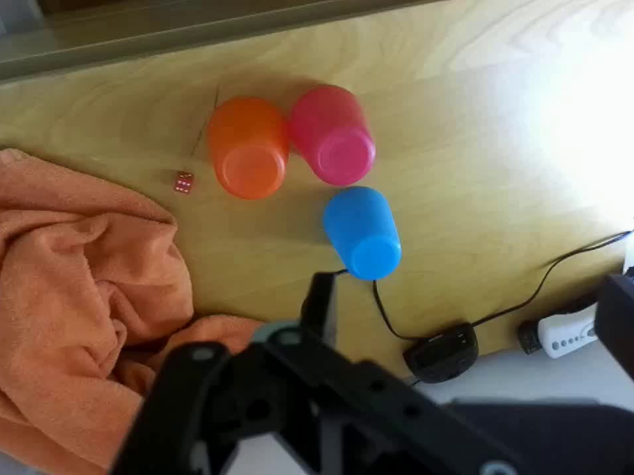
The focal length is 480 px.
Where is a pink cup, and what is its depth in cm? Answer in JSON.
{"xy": [334, 137], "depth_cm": 39.0}
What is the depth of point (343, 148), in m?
0.396
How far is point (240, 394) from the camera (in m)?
0.111
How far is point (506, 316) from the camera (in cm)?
67.8
